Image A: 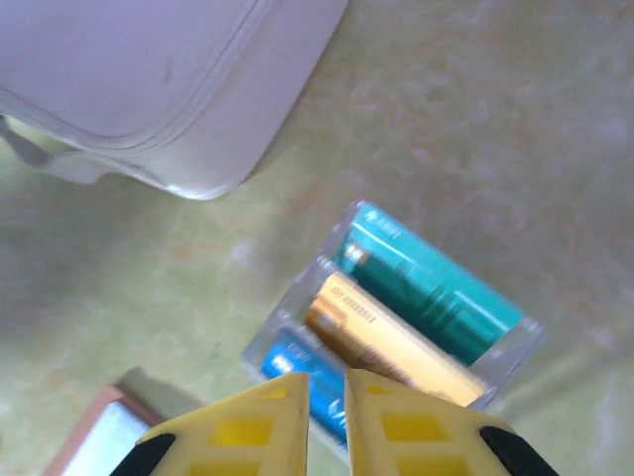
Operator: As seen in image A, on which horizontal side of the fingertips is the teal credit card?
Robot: Right
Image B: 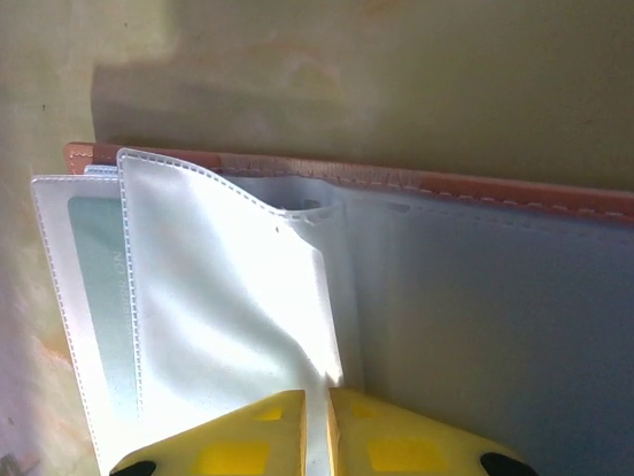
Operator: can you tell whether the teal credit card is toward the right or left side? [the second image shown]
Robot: Left
